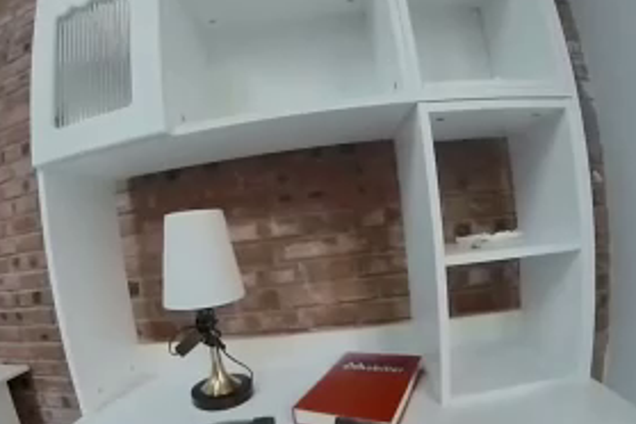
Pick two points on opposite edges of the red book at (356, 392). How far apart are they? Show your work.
Real size ≈ 18.6 cm
Opposite edges: (306, 392), (411, 392)
Size in pixels = 411 − 306 = 105 px
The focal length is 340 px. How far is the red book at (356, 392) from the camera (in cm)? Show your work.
Distance = focal length × real size / size in pixels = 340 × 18.6 / 105 = 60.2 cm
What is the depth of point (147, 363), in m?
0.83
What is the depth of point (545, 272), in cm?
62.2
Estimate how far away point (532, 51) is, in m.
0.54
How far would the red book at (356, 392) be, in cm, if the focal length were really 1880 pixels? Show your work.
Distance = focal length × real size / size in pixels = 1880 × 18.6 / 105 = 333.0 cm
